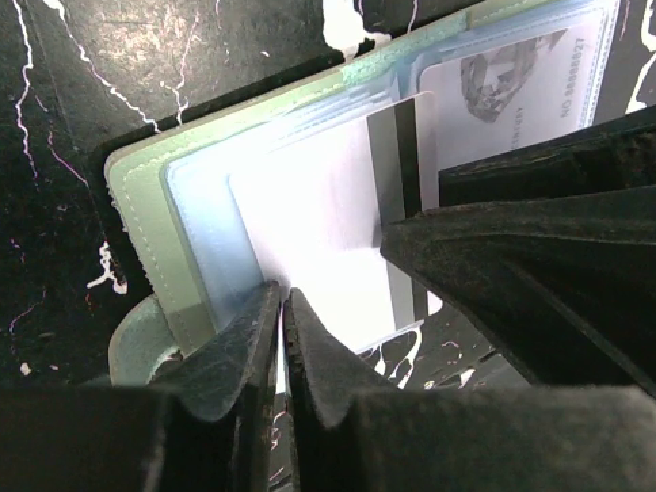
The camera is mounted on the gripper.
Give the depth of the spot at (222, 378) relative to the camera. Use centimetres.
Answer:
Around 8.2 cm
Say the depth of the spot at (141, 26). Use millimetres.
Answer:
Around 98 mm
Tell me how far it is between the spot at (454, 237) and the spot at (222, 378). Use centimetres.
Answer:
Around 6.8 cm
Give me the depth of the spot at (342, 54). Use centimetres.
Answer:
Around 12.8 cm
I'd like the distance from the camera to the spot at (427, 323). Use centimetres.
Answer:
Around 21.8 cm
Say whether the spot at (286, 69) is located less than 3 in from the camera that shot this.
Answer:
No
